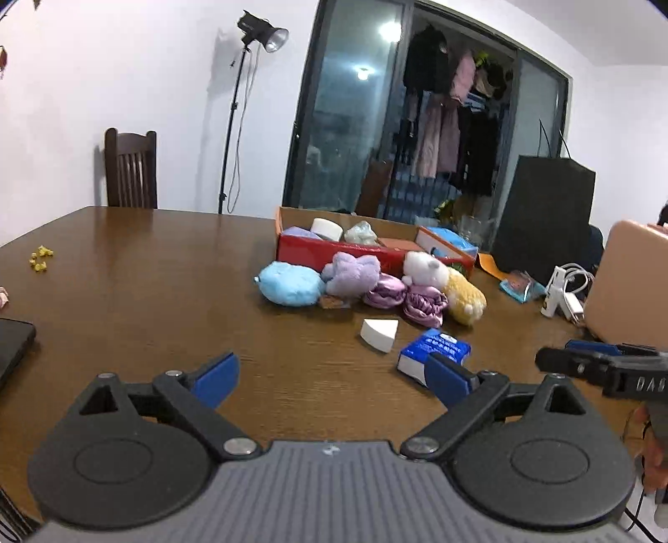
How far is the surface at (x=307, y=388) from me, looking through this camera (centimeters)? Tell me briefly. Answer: The surface at (x=307, y=388) sits 25.2 cm from the camera.
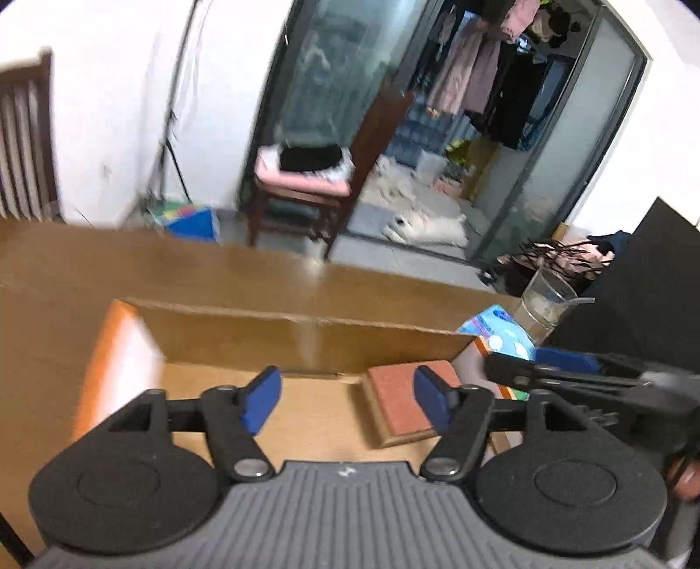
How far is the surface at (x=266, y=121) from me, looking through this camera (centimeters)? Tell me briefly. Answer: The surface at (x=266, y=121) sits 142.6 cm from the camera.
